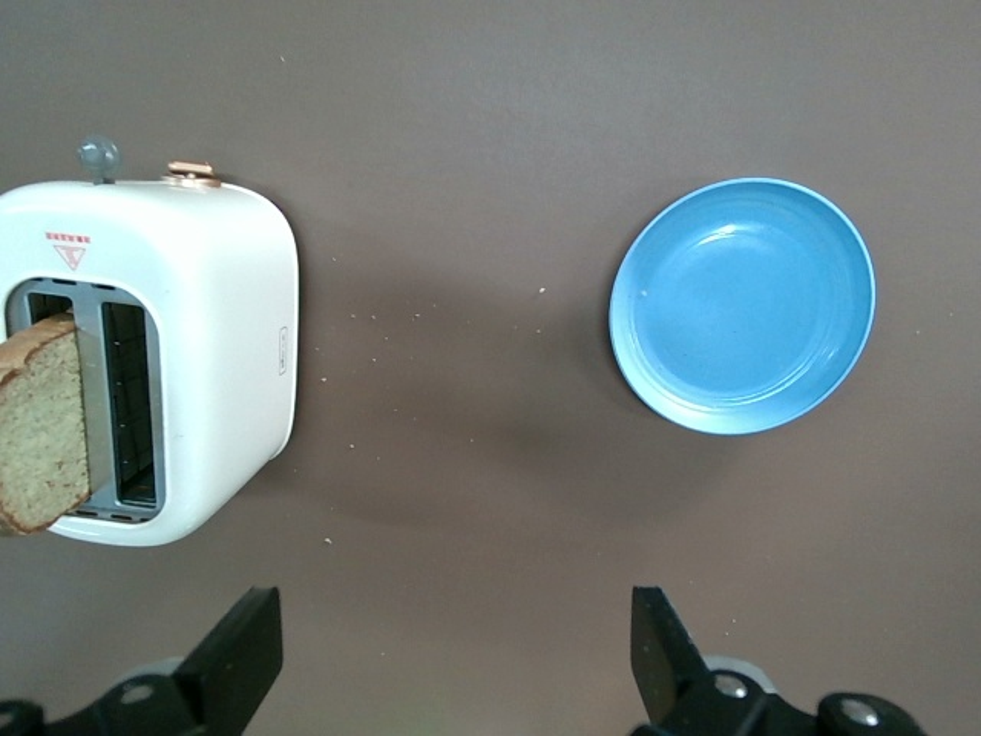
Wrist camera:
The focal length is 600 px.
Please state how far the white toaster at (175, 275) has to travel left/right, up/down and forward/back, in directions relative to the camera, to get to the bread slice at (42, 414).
0.069 meters to the left, 0.076 meters down, 0.007 meters back
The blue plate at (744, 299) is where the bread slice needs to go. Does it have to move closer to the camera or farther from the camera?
farther
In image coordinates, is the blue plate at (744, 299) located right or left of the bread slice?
right
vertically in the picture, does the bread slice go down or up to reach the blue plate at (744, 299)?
up
